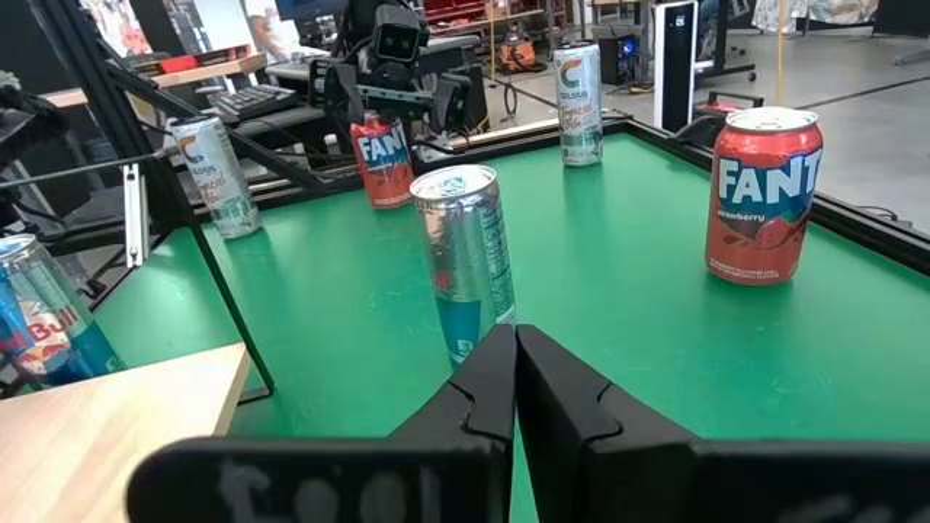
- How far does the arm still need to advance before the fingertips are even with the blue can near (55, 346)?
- Close to 18.7 centimeters.
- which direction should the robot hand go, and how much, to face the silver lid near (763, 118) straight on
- 20.1 centimeters to the right and 3.7 centimeters up, then it's aligned.
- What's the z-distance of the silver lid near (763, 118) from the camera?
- Its depth is about 33.2 centimeters.
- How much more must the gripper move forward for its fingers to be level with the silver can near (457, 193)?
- Roughly 16.9 centimeters.
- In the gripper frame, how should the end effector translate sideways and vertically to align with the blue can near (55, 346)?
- In the gripper's frame, pointing the fingers straight at the blue can near (55, 346) calls for a shift of 29.9 centimeters to the left and 11.2 centimeters down.
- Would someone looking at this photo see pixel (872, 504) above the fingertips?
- No.
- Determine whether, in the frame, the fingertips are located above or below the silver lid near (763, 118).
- In the frame, the fingertips are below the silver lid near (763, 118).
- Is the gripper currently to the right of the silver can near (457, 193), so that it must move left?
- yes
